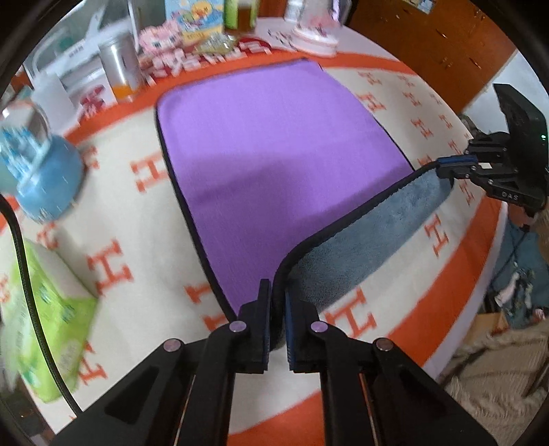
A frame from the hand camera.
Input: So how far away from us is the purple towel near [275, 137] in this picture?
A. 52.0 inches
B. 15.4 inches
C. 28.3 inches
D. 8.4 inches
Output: D.
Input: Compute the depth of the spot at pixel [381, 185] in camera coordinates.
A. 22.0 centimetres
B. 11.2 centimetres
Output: A.
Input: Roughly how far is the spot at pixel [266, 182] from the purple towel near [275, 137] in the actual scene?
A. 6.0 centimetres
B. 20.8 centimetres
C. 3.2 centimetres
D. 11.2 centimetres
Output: A.
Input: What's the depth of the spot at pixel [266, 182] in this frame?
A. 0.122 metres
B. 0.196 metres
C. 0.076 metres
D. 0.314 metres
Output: B.
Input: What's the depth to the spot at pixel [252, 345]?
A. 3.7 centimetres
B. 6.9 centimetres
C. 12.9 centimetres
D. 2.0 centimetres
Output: B.
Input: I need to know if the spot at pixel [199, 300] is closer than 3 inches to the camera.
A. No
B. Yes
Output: A.
